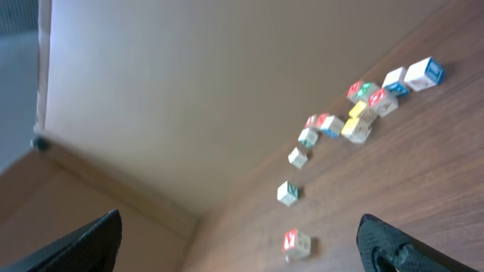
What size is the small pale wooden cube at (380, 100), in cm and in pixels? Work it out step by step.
True size ~ 3.9 cm
Edges: (373, 94), (391, 111)
Apparent size = sqrt((391 - 373)**2 + (111 - 94)**2) = 25 px
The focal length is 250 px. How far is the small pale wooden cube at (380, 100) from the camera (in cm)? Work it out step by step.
Distance from the camera = focal length * true size / apparent size = 250 * 3.9 / 25 = 39.0 cm
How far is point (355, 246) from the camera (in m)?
0.303
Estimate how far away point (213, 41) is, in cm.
59.6
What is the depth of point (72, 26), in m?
0.659
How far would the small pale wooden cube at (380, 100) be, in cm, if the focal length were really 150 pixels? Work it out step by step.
Distance from the camera = focal length * true size / apparent size = 150 * 3.9 / 25 = 23.4 cm
